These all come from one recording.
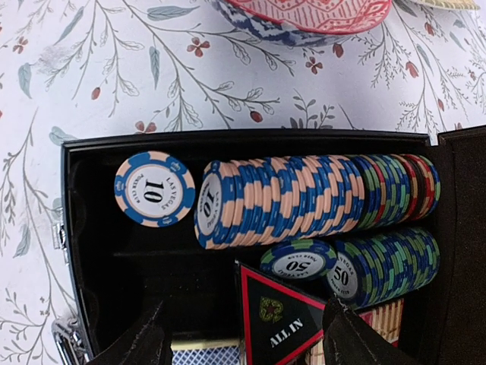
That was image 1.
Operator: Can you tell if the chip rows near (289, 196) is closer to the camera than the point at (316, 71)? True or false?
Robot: true
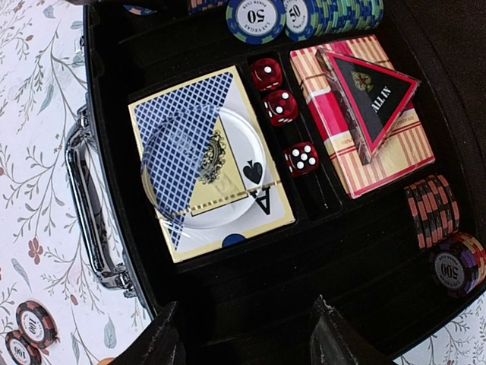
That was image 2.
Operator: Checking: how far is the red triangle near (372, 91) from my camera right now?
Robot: 0.122 m
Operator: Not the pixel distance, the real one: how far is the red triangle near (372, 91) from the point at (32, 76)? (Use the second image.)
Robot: 0.259 m
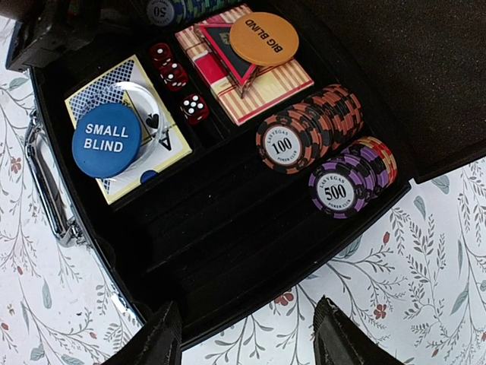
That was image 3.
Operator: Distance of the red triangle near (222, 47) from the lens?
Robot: 0.159 m
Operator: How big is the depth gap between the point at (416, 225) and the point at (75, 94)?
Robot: 0.034 m
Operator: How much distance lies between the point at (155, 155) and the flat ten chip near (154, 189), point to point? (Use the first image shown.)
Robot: 0.016 m
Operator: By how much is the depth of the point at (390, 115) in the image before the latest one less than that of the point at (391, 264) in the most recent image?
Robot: 0.063 m
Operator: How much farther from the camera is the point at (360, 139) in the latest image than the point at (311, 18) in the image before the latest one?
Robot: 0.033 m
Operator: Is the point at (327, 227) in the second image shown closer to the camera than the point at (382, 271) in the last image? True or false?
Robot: true
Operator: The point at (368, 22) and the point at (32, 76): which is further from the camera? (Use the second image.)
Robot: the point at (32, 76)
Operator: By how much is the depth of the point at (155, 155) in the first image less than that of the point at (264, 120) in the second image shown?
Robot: 0.026 m
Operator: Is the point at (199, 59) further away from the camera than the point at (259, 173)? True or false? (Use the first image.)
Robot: true
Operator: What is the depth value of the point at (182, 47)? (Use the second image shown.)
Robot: 0.153 m
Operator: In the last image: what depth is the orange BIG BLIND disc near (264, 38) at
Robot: 0.158 m
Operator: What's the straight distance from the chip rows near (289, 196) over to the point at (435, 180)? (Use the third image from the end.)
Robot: 0.090 m
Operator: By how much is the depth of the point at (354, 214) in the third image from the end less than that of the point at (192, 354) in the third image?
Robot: 0.053 m
